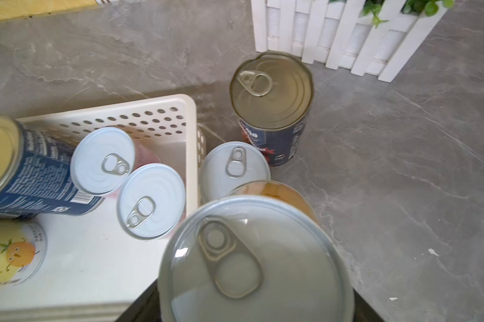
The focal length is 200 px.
Work out how far the blue tin @ <11, 164> is from the small pink-labelled tin @ <108, 154>.
A: 7.3 cm B: 49.1 cm C: 13.8 cm D: 26.1 cm
Answer: A
Is the breadth of the small pink-labelled tin @ <108, 154> smaller than 19 cm?
A: Yes B: No
Answer: A
What depth would a depth sensor at the camera report for the small pink-labelled tin @ <108, 154>?
A: 23.1 cm B: 40.9 cm
Answer: A
Estimate how far from the lens the blue tin @ <11, 164> is.
A: 59.3 cm B: 107.2 cm C: 18.2 cm D: 32.8 cm
Answer: C
